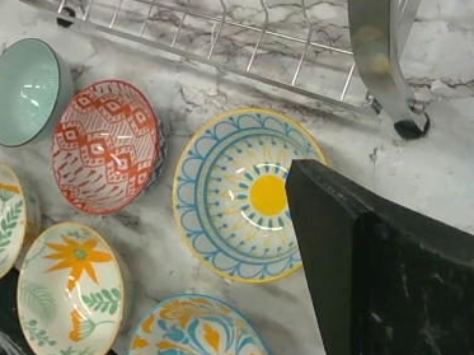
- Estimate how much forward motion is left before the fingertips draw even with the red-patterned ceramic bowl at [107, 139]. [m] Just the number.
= 0.207
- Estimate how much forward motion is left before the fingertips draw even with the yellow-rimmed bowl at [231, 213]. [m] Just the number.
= 0.110
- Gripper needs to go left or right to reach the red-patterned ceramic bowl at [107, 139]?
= left
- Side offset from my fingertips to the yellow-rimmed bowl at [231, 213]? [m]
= 0.065 to the right
